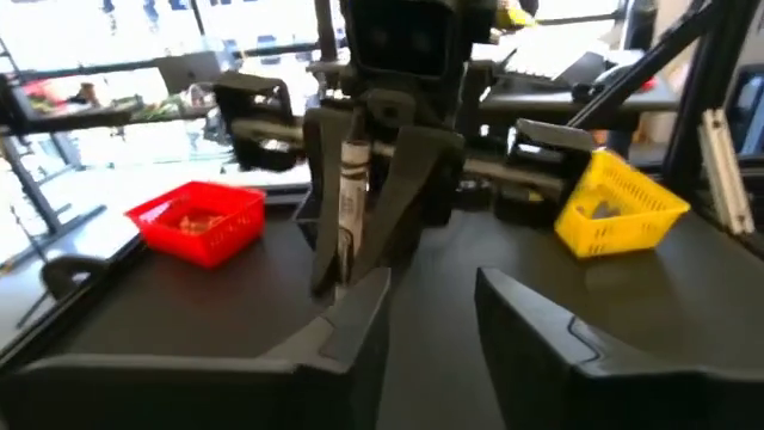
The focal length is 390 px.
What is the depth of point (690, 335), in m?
0.316
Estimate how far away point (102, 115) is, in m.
1.741
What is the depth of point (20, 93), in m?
1.754
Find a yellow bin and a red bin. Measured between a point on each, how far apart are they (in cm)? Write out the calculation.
Yellow bin: at (605, 221), depth ~ 38.1 cm
Red bin: at (223, 204), depth ~ 55.4 cm
Difference across the image ~ 45.2 cm
Depth difference = 55.4 - 38.1 = 17.3 cm
Distance = sqrt(difference across the image**2 + depth difference**2) = sqrt(45.2**2 + 17.3**2) = 48.4 cm
